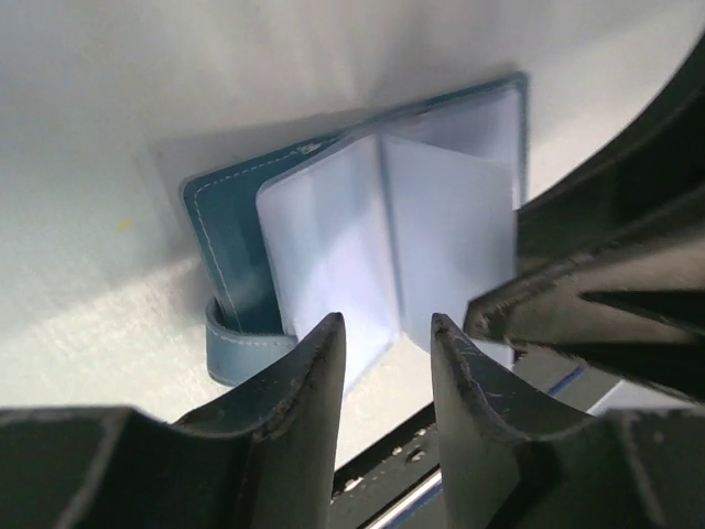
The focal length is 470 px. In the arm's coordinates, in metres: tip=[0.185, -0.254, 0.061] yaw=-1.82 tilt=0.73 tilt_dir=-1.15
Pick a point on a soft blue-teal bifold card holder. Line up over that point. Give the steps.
Soft blue-teal bifold card holder: pixel (355, 225)
Where the gripper would land: (324, 274)
Offset right in the picture ~ 0.016 m
Offset up in the picture ~ 0.014 m
Picture right, in the arm's axes = (cos(yaw), sin(yaw)) = (cos(-1.82), sin(-1.82)) = (-0.247, -0.969)
Picture up, in the arm's axes = (-sin(yaw), cos(yaw)) = (0.969, -0.247)
Move = offset right * picture right + offset up * picture up = 0.016 * (-0.247, -0.969) + 0.014 * (0.969, -0.247) = (0.010, -0.019) m
Target = tip + move = (0.185, -0.254) + (0.010, -0.019) = (0.195, -0.273) m
Distance to move = sqrt(0.010**2 + (-0.019)**2) = 0.021 m
Lined up before moving (within 0.02 m)? 0.021 >= 0.02, so no
